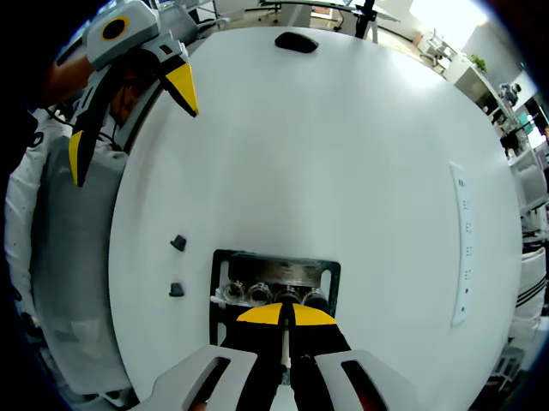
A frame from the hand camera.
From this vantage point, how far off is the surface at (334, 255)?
193 mm
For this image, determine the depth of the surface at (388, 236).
198 mm
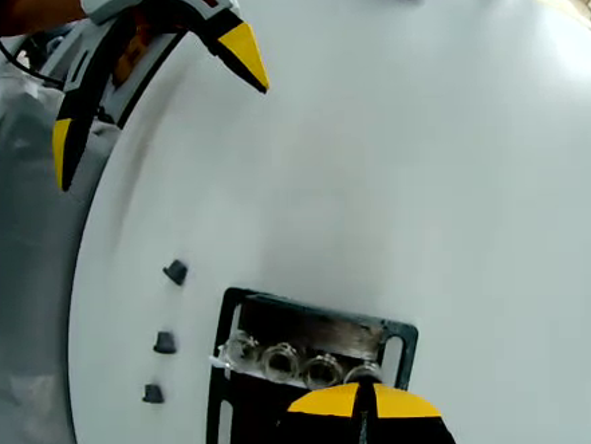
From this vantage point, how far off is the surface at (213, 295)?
204 mm
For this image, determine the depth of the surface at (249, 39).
149 mm
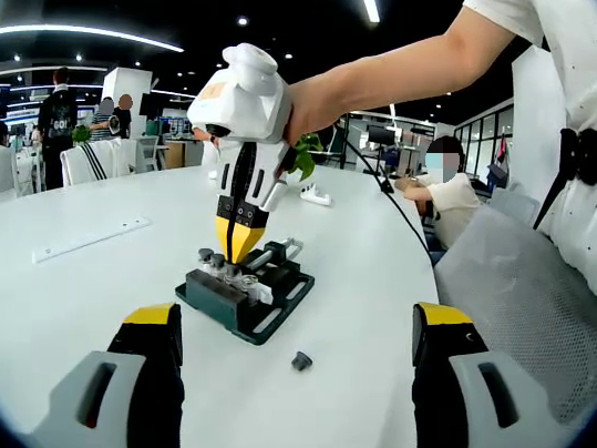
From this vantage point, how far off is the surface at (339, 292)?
331 mm
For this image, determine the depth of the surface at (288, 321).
264 mm
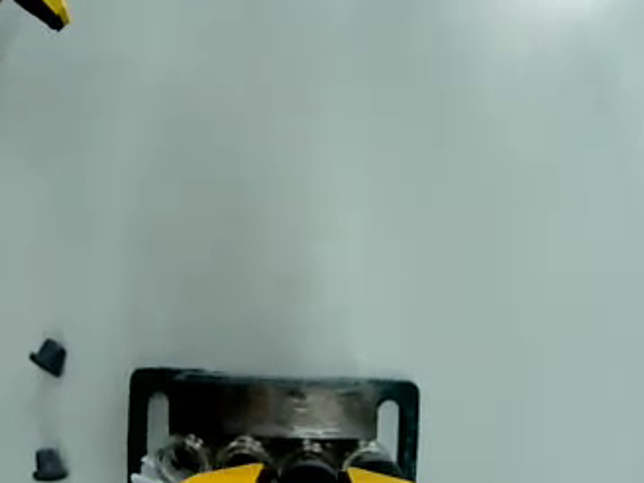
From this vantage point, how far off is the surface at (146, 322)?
188 mm
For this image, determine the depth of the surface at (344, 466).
128 mm
